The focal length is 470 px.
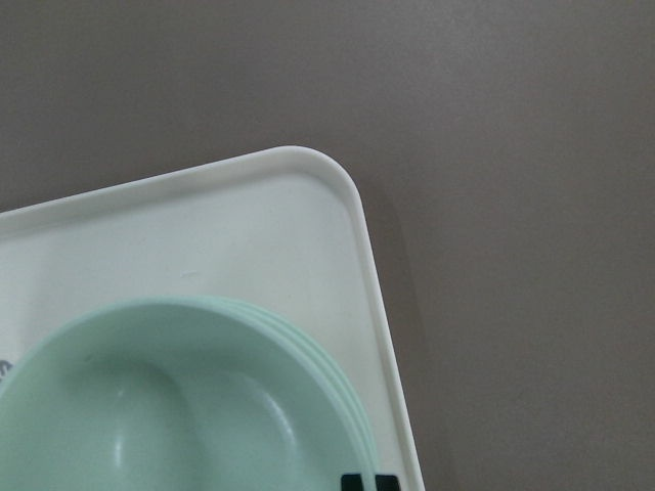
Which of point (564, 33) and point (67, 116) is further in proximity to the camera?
point (67, 116)

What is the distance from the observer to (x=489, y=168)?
0.229 m

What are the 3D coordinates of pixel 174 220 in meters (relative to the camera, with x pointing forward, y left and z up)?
(0.239, 0.078, 0.012)

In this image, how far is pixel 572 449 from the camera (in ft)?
0.713

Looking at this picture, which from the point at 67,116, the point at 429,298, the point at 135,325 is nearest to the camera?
the point at 135,325

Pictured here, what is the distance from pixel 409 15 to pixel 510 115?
71mm

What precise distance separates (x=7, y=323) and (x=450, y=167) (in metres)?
0.239

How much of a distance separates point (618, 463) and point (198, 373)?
0.645 feet

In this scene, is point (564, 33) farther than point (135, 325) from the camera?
Yes

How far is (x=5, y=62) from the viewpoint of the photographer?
0.837 ft

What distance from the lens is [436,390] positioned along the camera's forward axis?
0.224 metres

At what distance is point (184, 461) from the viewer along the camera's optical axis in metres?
0.216

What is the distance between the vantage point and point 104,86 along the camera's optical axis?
24.9 centimetres

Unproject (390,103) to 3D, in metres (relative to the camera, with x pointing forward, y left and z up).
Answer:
(0.235, -0.031, 0.070)

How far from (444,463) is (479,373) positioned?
4.5 centimetres

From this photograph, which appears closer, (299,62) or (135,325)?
(135,325)

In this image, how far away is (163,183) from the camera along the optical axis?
0.237 m

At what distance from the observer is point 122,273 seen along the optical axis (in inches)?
9.43

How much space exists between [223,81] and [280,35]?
0.038m

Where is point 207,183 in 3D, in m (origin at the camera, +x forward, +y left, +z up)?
(0.238, 0.061, 0.030)

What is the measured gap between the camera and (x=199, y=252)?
23.7 centimetres

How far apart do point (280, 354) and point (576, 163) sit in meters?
0.166

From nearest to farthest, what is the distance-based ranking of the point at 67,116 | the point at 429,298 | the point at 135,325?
the point at 135,325, the point at 429,298, the point at 67,116
